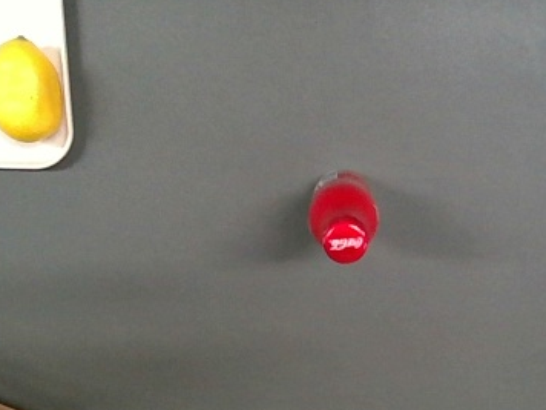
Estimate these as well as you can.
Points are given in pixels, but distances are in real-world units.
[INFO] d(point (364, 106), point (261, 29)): 111 mm.
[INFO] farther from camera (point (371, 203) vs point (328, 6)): Point (328, 6).
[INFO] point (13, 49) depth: 513 mm.
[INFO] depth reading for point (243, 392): 592 mm.
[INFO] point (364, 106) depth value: 537 mm.
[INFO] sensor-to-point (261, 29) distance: 534 mm.
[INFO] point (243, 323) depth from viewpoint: 580 mm.
